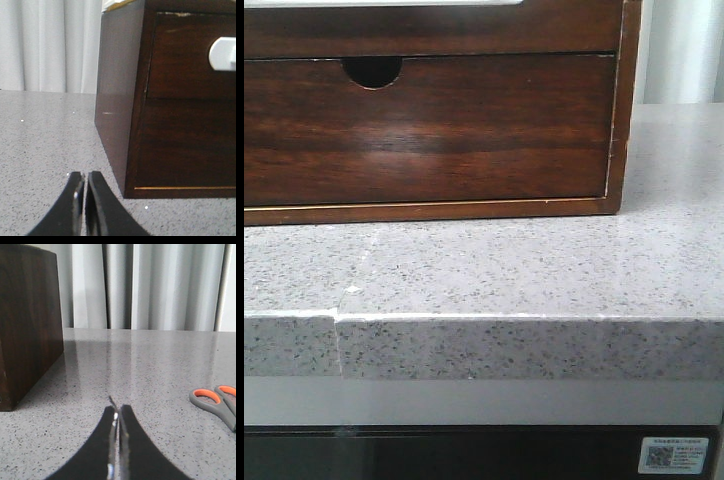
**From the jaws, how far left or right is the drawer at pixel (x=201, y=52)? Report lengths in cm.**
11.3 right

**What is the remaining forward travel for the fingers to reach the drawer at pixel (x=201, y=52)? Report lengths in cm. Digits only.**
15.5

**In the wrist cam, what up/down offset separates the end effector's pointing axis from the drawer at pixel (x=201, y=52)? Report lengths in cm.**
4.1 up

